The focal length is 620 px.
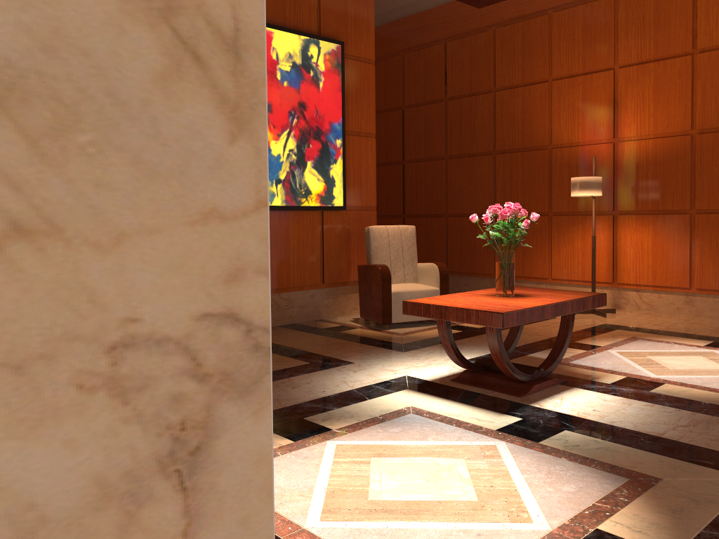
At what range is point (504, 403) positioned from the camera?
3451mm

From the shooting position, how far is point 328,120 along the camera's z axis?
6.32m

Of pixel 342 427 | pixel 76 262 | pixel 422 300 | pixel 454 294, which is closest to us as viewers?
pixel 76 262

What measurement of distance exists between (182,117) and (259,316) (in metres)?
0.09

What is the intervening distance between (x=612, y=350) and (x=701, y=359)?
60cm

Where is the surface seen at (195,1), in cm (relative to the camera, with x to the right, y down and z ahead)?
(-7, -10, 26)

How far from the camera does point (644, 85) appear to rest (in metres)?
6.61

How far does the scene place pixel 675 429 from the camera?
301cm

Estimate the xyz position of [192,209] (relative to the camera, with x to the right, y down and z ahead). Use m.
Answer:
(-0.07, -0.01, 0.26)

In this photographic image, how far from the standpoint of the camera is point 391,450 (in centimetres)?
277

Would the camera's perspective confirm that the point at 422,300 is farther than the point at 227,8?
Yes

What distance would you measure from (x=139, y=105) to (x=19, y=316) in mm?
90

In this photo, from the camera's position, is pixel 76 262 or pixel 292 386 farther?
pixel 292 386

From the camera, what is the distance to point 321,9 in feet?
20.7

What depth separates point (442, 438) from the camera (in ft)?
9.59

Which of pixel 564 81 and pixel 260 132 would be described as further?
pixel 564 81

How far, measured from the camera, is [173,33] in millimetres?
254

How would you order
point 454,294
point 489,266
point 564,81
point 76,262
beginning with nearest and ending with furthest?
point 76,262 → point 454,294 → point 564,81 → point 489,266

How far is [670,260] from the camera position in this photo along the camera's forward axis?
21.3ft

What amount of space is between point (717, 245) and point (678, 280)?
0.52m

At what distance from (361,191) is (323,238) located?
28.3 inches

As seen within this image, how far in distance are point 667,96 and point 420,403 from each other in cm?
477

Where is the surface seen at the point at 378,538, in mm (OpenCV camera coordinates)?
(60, 952, 2013)
